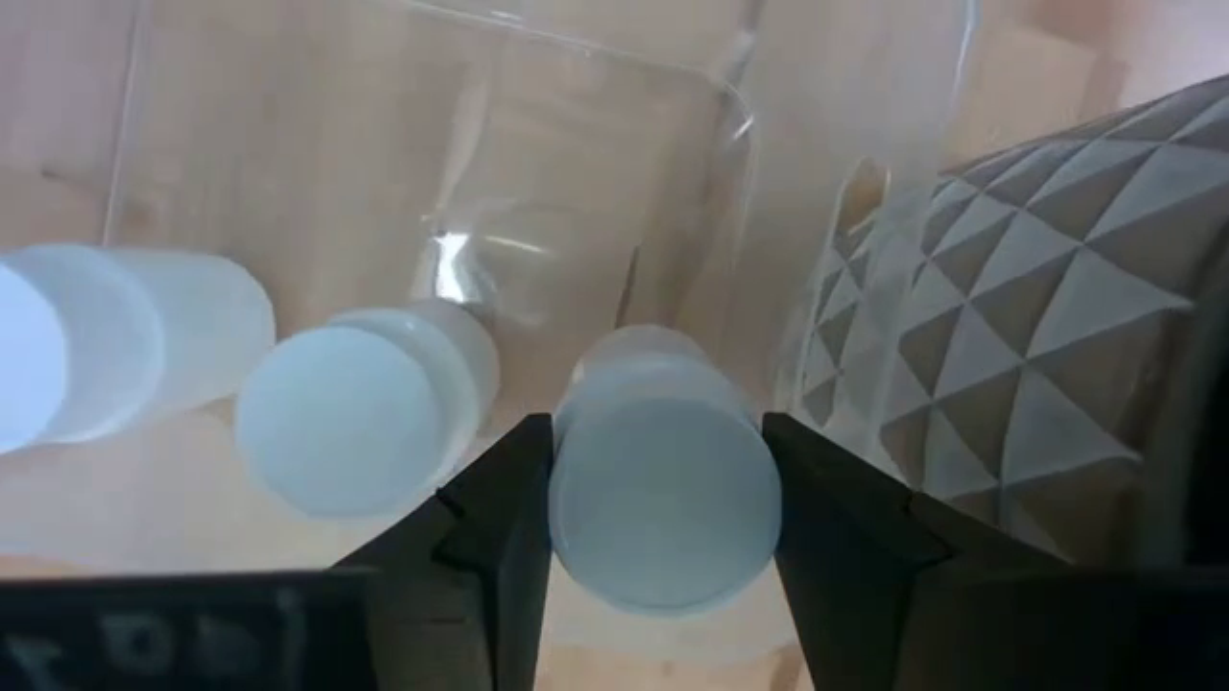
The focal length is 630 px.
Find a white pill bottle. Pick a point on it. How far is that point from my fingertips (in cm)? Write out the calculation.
Where the fingertips would meet: at (672, 449), depth ≈ 10.9 cm
White pill bottle: at (663, 496), depth ≈ 9.0 cm
Ahead = object depth − fingertip depth = 9.0 − 10.9 = -1.9 cm
Right of the fingertips ≈ -0.3 cm
Down from the fingertips ≈ 0.4 cm
Total distance = √(ahead² + right² + down²) = √((-1.9)² + (-0.3)² + 0.4²) = 2.0 cm
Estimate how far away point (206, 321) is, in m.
0.146
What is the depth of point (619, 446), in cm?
9.0
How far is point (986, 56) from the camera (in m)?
0.183
